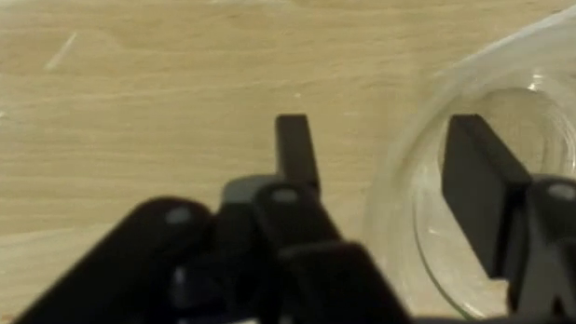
(1) How far do you reckon point (158, 76) is from point (563, 66)?
A: 30 centimetres B: 14 centimetres
Solution: B
(2) How far back from the lens is point (264, 202)?
A: 12 centimetres B: 5 centimetres C: 8 centimetres D: 20 centimetres
Solution: A
(3) Give me the range from the camera to point (563, 66).
A: 24 centimetres B: 12 centimetres
Solution: A
(4) Depth comparison between point (545, 54) and point (379, 288): which is farther?
A: point (545, 54) B: point (379, 288)
Solution: A
